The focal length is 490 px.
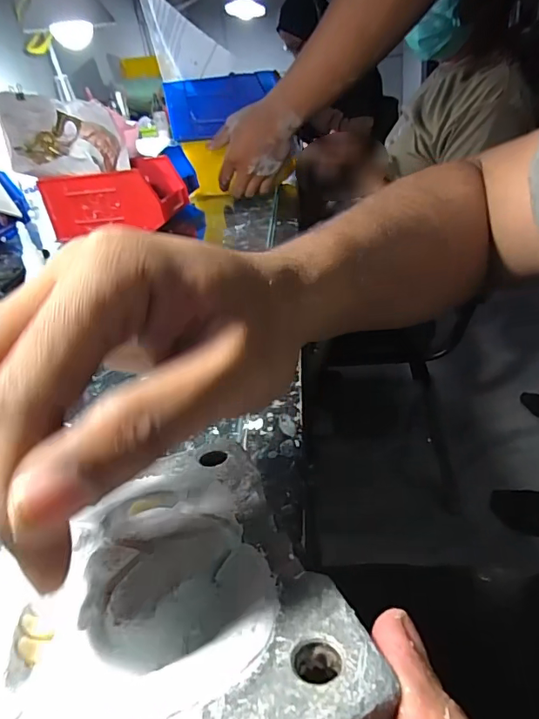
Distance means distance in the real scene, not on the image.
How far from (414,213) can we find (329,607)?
22.1 cm

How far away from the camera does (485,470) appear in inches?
48.83

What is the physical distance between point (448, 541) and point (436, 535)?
1.05 inches

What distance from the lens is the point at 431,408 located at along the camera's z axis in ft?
4.47

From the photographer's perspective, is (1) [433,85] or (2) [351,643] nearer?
(2) [351,643]

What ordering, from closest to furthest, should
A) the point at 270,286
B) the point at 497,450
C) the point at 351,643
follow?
the point at 351,643 < the point at 270,286 < the point at 497,450

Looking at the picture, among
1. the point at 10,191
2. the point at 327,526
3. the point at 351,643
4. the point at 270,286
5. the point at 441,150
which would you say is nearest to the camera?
the point at 351,643

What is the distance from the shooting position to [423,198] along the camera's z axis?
29.4 centimetres

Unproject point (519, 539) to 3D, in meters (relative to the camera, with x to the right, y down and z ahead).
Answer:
(0.528, 0.379, 1.052)

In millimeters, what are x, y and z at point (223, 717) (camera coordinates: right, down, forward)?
(-10, 76, 106)

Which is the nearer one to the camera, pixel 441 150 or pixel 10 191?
pixel 10 191

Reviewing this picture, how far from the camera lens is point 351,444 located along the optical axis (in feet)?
4.34

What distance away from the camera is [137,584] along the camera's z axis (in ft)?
0.45

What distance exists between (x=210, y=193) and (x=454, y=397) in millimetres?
923

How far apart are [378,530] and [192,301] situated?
1094mm

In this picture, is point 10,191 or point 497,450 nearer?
point 10,191

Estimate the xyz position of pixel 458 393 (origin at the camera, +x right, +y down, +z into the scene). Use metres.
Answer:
(0.525, 0.095, 1.369)

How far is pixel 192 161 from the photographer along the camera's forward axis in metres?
0.76

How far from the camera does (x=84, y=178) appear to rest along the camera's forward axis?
60.4 cm

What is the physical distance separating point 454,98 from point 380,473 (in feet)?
2.82

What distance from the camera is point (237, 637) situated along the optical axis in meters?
0.12

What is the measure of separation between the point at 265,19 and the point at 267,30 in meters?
0.09

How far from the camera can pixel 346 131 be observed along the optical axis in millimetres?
1599
